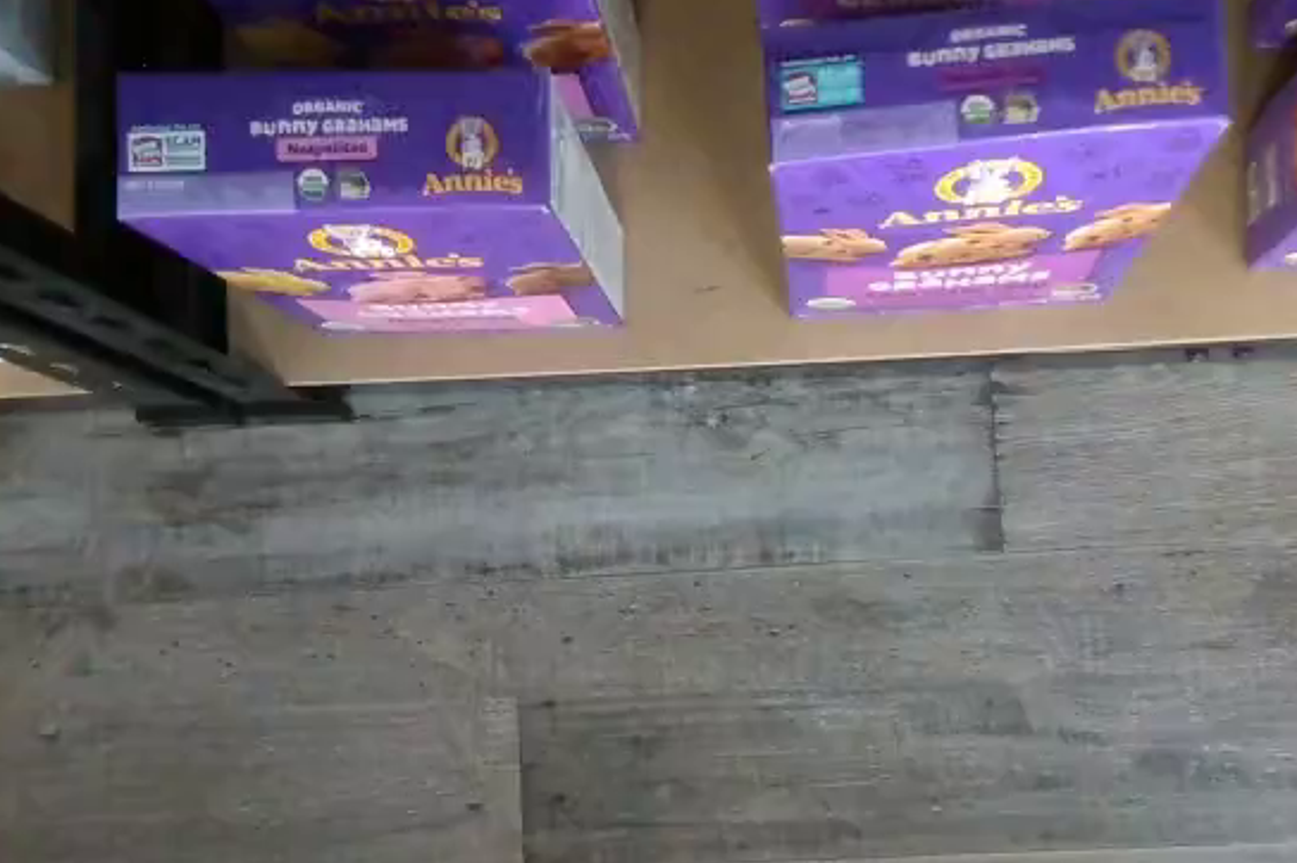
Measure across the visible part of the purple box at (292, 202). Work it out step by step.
Physical span: about 17.9 cm
Edge pixels: (120, 204), (607, 200)
Span in pixels = sqrt((607 - 120)^2 + (204 - 200)^2) = 487 px
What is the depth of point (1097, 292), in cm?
61.2
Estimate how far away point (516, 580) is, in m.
0.71
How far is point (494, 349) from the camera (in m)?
0.65
